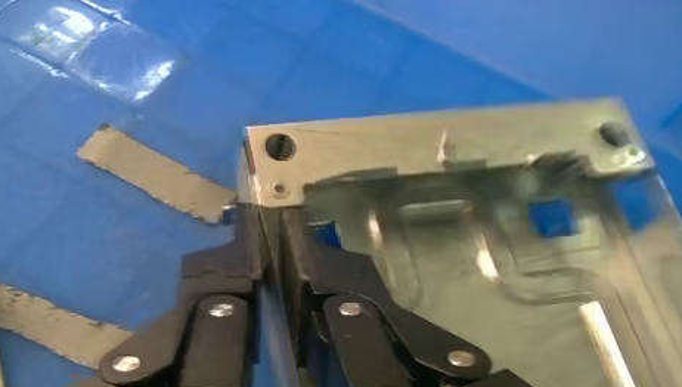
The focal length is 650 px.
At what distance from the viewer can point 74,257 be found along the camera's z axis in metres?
0.189

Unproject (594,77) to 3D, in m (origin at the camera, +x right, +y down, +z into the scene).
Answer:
(0.098, -0.045, 0.275)

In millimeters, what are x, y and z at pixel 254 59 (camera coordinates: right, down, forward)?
(-35, -53, 257)

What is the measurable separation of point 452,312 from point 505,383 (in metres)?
0.065

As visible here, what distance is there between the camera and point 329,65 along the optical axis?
0.266 metres

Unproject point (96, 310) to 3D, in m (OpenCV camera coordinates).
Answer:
(-0.073, 0.035, 0.182)

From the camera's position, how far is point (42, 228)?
0.192m

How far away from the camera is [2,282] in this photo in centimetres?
17.8

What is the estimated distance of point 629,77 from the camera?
0.882ft

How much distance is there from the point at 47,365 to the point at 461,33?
208 mm

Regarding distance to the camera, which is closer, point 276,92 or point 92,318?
point 92,318

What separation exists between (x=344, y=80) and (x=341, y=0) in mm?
48

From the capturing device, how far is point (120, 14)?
252 mm

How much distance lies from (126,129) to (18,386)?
96 mm

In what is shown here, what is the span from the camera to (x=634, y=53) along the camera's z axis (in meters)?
0.262

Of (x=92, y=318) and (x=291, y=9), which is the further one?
(x=291, y=9)

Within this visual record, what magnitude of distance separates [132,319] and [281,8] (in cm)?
15.4

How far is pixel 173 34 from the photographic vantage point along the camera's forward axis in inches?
9.97

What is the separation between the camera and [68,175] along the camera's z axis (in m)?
0.205

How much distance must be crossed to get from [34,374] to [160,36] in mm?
142
